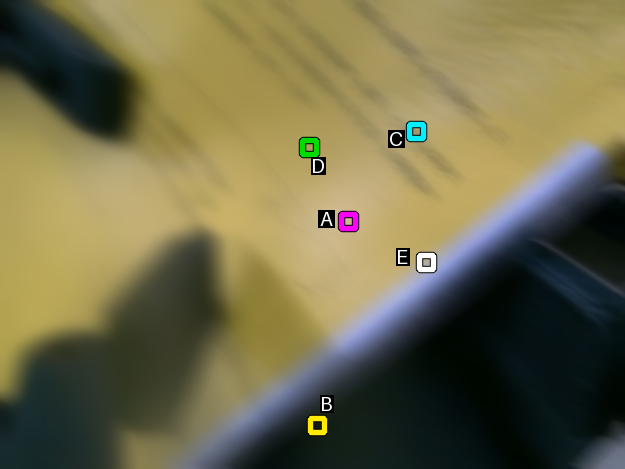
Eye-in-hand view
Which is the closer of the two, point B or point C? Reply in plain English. Between point B and point C, the one that comes first in depth is point C.
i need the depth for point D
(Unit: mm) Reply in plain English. The picture puts point D at a depth of 95 mm.
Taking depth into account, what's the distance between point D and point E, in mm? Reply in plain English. The segment joining point D and point E has a length of 38 mm.
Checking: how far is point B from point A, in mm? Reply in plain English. Measured in 3D, the distance from point B to point A is 105 mm.
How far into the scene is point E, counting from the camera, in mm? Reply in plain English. Point E is at a depth of 76 mm.
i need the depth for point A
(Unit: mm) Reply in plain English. From the lens, point A is about 83 mm away.
